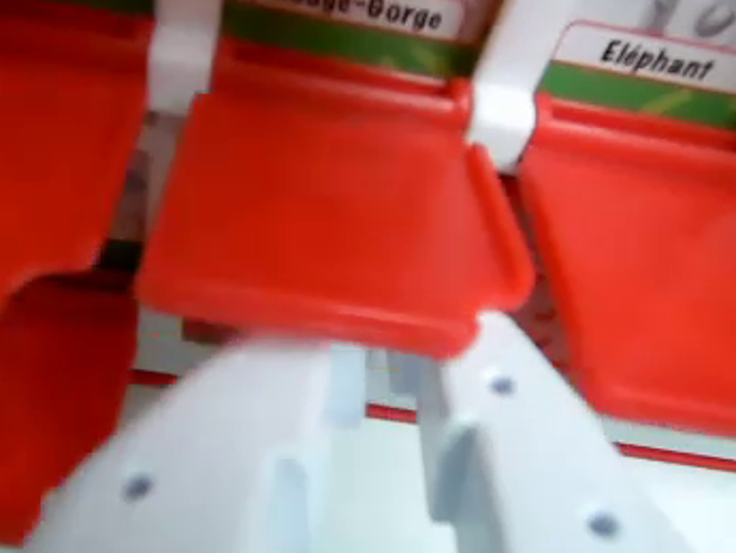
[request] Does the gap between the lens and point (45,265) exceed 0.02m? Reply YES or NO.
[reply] YES
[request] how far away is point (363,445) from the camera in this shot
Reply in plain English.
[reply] Looks like 0.12m.
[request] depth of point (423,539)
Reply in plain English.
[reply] Point (423,539) sits about 0.12m away.
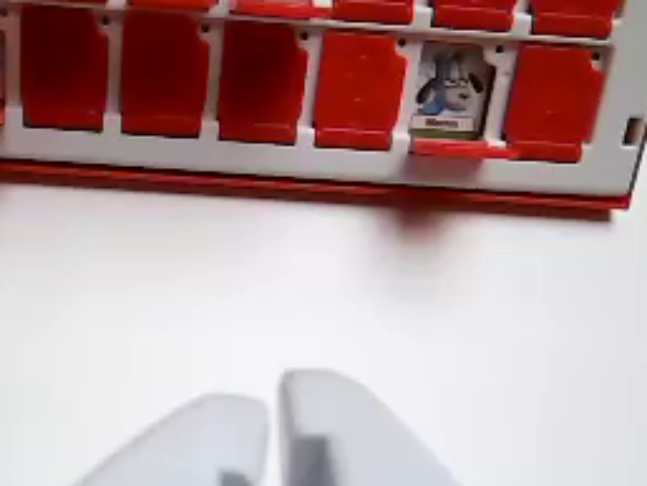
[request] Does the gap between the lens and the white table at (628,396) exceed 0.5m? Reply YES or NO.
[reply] NO
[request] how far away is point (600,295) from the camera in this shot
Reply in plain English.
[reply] Looks like 0.30m.
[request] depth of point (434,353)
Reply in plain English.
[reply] Point (434,353) sits about 0.28m away.
